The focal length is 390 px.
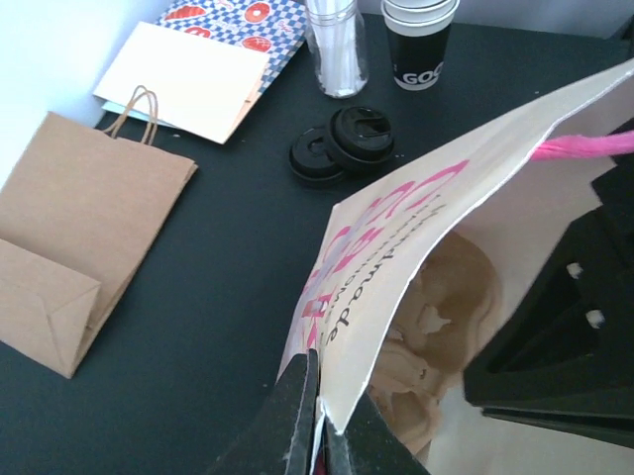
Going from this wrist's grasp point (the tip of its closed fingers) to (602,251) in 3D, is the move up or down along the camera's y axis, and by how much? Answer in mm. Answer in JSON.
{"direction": "up", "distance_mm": 29}

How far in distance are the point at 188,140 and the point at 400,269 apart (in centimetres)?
55.4

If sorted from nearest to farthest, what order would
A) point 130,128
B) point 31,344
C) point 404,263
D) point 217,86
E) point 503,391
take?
1. point 404,263
2. point 503,391
3. point 31,344
4. point 217,86
5. point 130,128

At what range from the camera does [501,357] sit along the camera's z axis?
150 mm

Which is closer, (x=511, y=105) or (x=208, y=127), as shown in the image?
(x=511, y=105)

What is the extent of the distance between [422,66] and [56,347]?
56.3 centimetres

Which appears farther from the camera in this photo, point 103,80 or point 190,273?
point 103,80

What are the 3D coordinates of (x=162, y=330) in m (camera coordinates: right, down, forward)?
(-0.180, 0.105, 0.448)

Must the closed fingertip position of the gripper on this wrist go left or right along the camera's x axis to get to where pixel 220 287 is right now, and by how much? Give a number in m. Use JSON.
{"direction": "left", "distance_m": 0.116}

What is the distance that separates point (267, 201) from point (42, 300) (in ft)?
0.978

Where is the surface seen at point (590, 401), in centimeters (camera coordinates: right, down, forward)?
(7.9, 4.7, 11.1)

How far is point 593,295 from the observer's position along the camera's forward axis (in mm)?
117

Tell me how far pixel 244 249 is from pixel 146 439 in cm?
22.7

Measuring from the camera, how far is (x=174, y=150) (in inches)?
22.29

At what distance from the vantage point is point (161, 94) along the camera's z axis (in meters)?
0.584

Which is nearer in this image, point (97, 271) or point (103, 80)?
point (97, 271)

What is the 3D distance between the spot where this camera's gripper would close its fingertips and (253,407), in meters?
0.335

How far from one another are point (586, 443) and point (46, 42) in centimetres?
79.7

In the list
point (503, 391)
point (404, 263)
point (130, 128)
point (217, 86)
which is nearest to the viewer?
point (404, 263)

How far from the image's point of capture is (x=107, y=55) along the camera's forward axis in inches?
25.08

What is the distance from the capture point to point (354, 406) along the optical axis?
0.213 feet

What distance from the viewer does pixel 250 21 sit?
2.067 ft

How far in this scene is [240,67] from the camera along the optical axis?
56.2cm

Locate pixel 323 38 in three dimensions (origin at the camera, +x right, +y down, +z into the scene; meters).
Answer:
(0.006, -0.247, 0.474)

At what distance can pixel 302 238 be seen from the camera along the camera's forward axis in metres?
0.467

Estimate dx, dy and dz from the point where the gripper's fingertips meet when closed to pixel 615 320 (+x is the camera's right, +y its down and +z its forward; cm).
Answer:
(8.1, -1.1, 1.0)

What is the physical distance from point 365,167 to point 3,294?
0.478 meters
